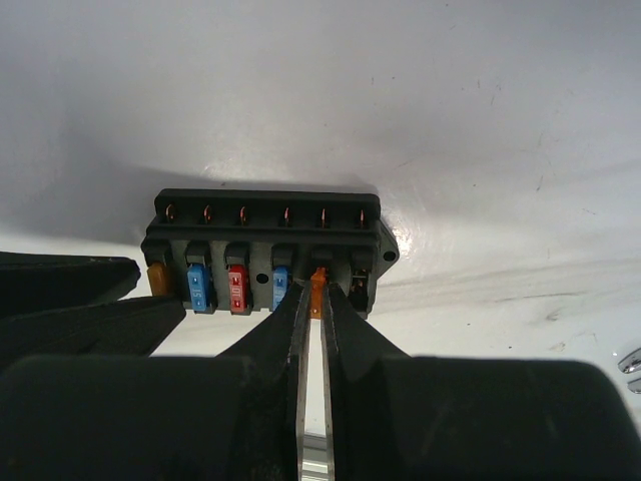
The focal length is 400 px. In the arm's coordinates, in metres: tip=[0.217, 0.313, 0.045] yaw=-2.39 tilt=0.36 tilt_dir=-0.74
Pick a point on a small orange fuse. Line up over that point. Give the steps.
Small orange fuse: pixel (318, 278)
Going straight down, the gripper lands at: (309, 276)
Gap right in the image ~ 0.004 m
Gap up in the image ~ 0.007 m
Image right, in the arm's axes = (cos(yaw), sin(yaw)) = (cos(-2.39), sin(-2.39)) = (-0.731, -0.683)
Image up, in the arm's axes = (-sin(yaw), cos(yaw)) = (0.683, -0.731)
Move = gap right * image right + gap up * image up = 0.004 * (-0.731, -0.683) + 0.007 * (0.683, -0.731) = (0.002, -0.008) m
Target = tip + move = (0.217, 0.313) + (0.002, -0.008) = (0.219, 0.305) m
Length of the move = sqrt(0.002**2 + (-0.008)**2) = 0.008 m
Lined up to begin with (within 0.02 m)? 0.008 < 0.02, so yes
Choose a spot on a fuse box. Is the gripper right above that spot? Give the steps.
Fuse box: pixel (223, 250)
Going straight down, the gripper lands at: (309, 276)
Gap right in the image ~ -0.034 m
Gap up in the image ~ 0.011 m
Image right, in the arm's axes = (cos(yaw), sin(yaw)) = (cos(-2.39), sin(-2.39)) = (-0.731, -0.683)
Image up, in the arm's axes = (-sin(yaw), cos(yaw)) = (0.683, -0.731)
Move = gap right * image right + gap up * image up = -0.034 * (-0.731, -0.683) + 0.011 * (0.683, -0.731) = (0.032, 0.015) m
Target = tip + move = (0.217, 0.313) + (0.032, 0.015) = (0.249, 0.328) m
Length of the move = sqrt(0.032**2 + 0.015**2) = 0.035 m
Lined up (within 0.02 m)? 0.035 >= 0.02, so no
